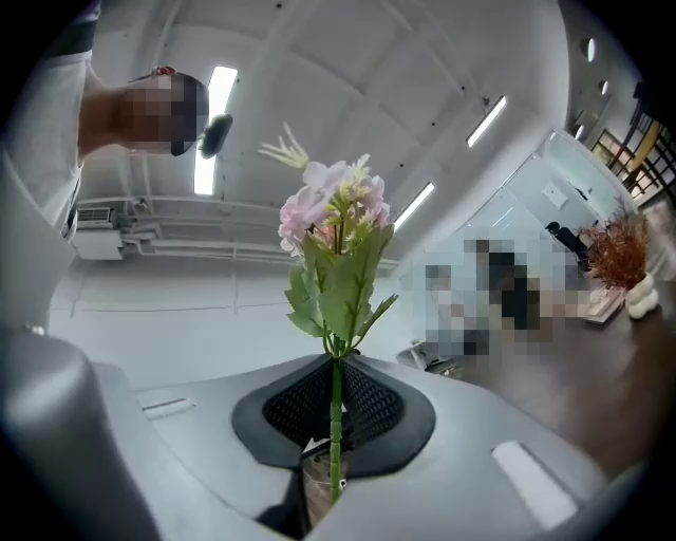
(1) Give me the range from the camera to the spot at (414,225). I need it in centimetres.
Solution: 380.7 cm
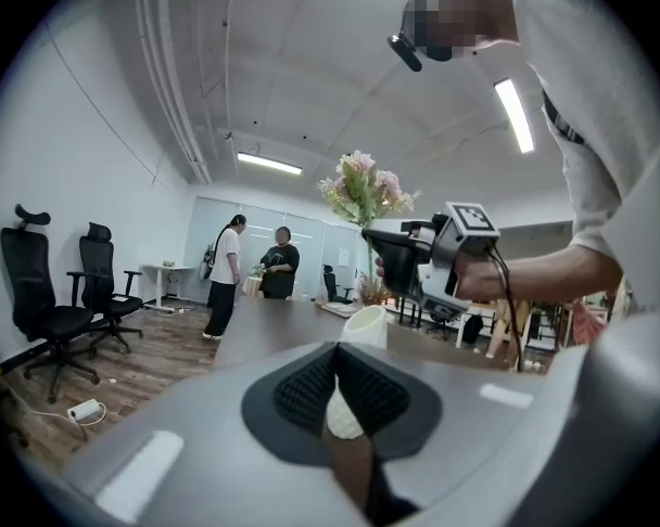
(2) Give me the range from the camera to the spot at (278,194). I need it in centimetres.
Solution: 382.6 cm
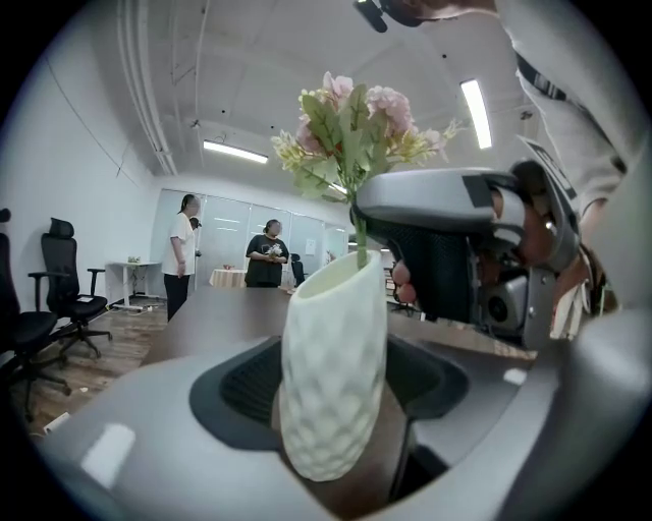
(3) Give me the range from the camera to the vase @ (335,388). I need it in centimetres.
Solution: 5.8 cm
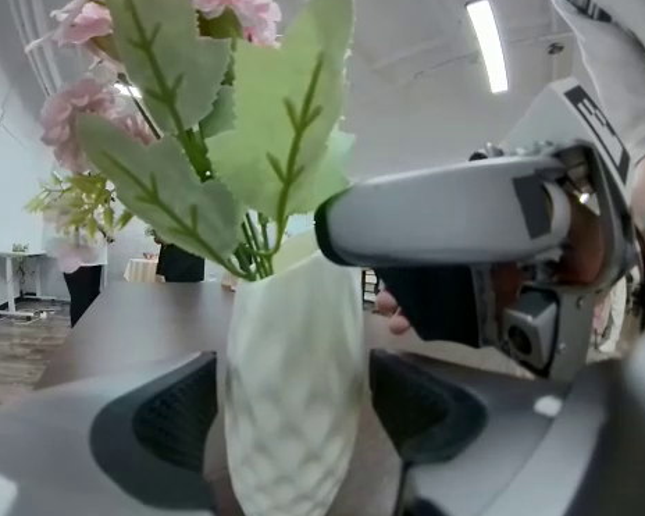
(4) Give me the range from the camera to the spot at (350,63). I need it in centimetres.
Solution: 239.9 cm
